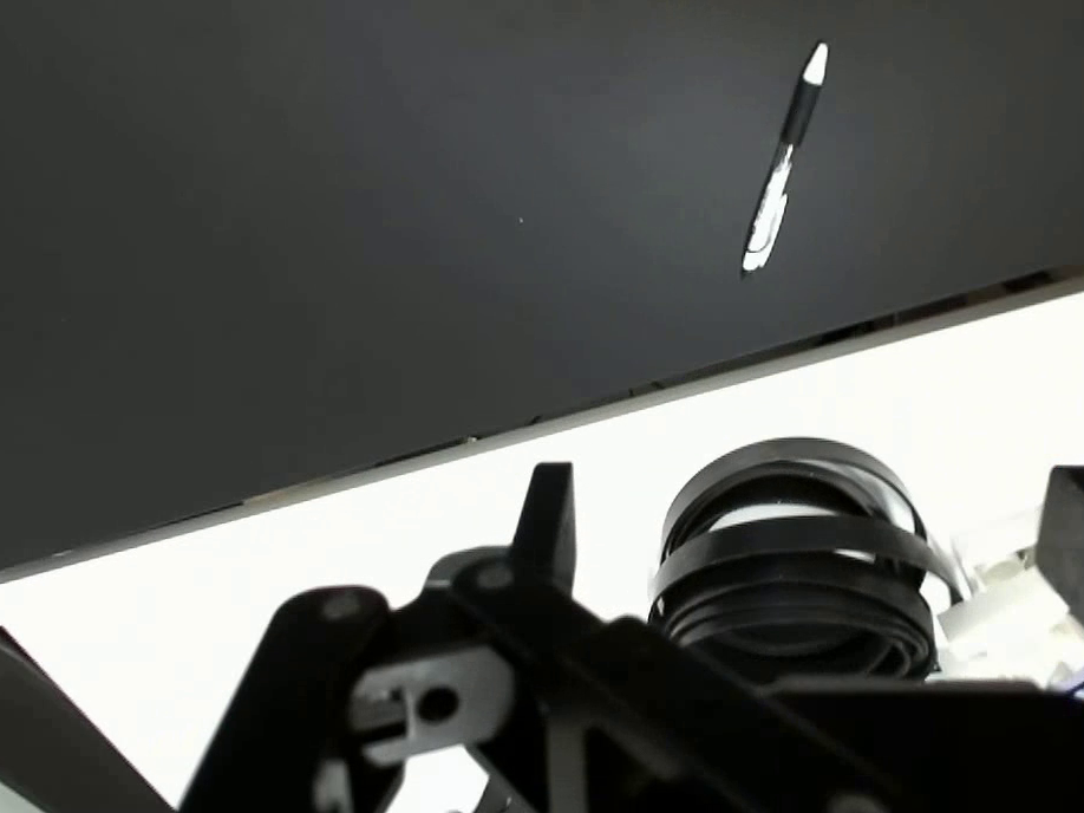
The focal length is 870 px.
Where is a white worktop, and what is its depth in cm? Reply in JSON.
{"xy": [223, 565], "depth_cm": 65.7}
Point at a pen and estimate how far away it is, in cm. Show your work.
Location: (783, 163)
Edge pixels: (750, 273), (822, 40)
Size in the image = sqrt((822 - 750)^2 + (273 - 40)^2) = 244 px
Physical size: about 13.6 cm
Distance = focal length * physical size / size in the image = 870 * 13.6 / 244 = 48.5 cm
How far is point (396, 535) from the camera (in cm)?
64.5
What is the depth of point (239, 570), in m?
0.660
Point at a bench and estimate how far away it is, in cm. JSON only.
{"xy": [305, 200], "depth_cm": 50.0}
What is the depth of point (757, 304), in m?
0.543
